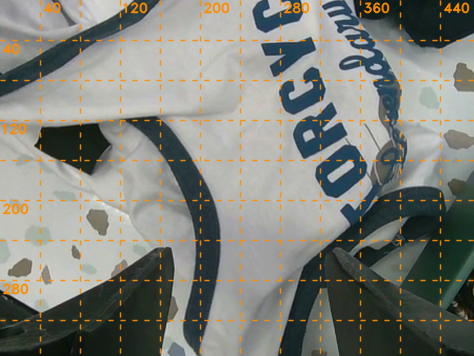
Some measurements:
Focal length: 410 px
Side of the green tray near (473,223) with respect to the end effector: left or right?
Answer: right
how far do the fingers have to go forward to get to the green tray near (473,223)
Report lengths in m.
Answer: 0.043
